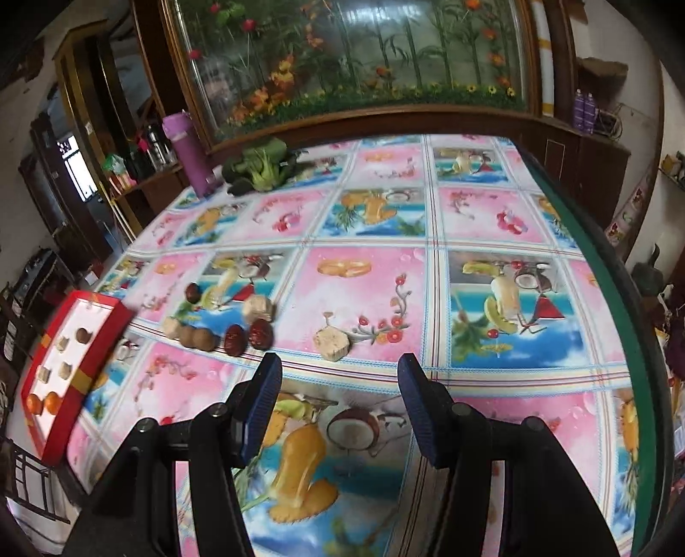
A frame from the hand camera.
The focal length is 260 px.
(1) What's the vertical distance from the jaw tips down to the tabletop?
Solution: 0.051 meters.
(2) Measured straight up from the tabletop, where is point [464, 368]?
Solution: 0.000 meters.
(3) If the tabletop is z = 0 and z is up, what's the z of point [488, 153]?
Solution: 0.016 meters.
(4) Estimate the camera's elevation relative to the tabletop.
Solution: 0.167 meters.
